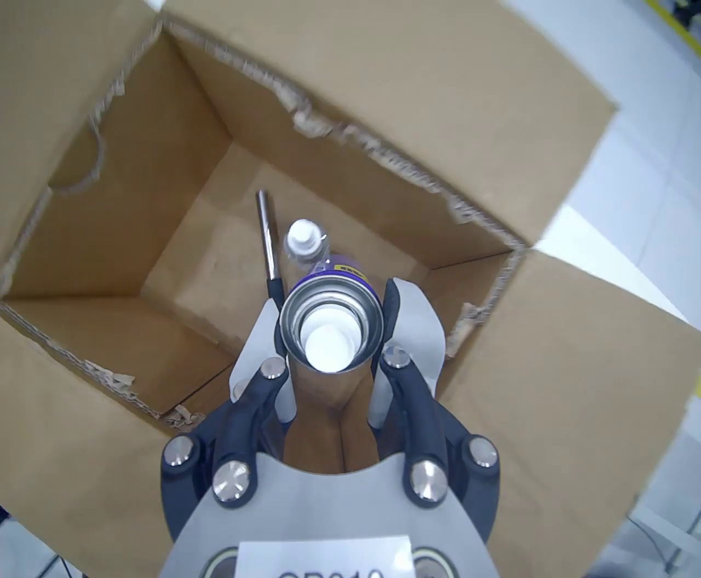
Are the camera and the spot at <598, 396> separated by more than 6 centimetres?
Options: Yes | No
Yes
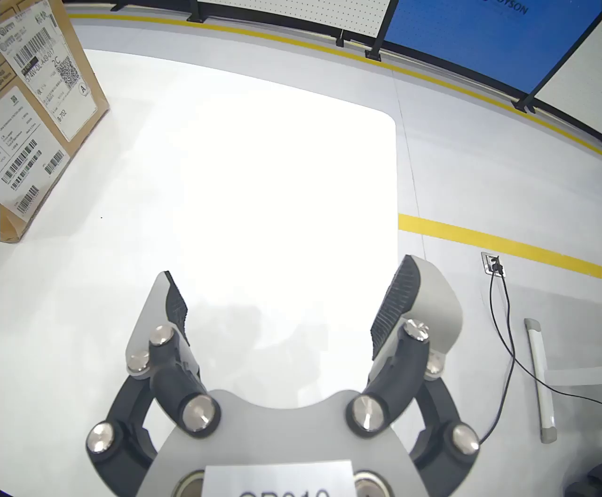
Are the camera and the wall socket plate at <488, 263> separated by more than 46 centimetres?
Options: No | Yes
Yes
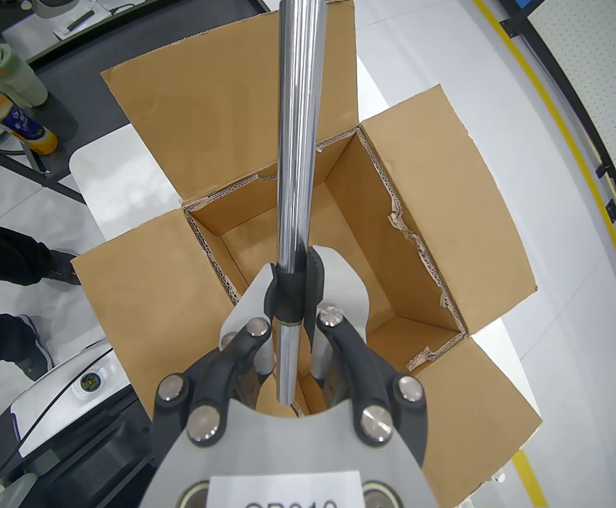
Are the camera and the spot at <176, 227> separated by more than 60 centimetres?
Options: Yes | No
No
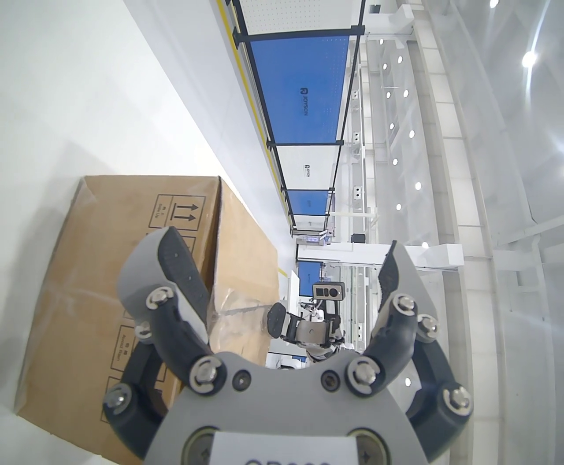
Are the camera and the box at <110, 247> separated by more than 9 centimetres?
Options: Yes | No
Yes
